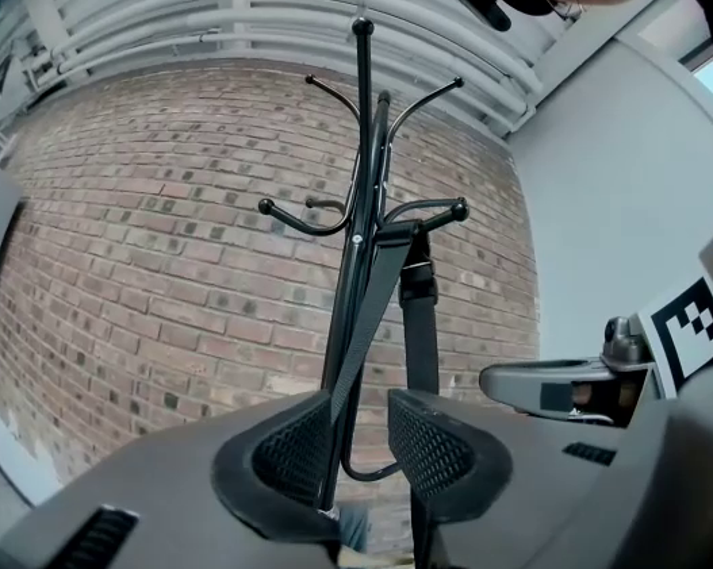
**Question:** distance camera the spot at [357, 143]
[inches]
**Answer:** About 27.5 inches from the camera.

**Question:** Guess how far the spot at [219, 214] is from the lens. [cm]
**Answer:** Approximately 51.1 centimetres.

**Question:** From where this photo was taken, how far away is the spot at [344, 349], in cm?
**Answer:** The spot at [344, 349] sits about 21.4 centimetres away.

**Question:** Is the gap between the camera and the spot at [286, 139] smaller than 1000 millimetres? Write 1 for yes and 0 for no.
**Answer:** 1

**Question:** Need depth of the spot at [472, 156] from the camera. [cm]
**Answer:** 89.3 centimetres.

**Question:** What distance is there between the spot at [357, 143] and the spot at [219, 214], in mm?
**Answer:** roughly 550 millimetres

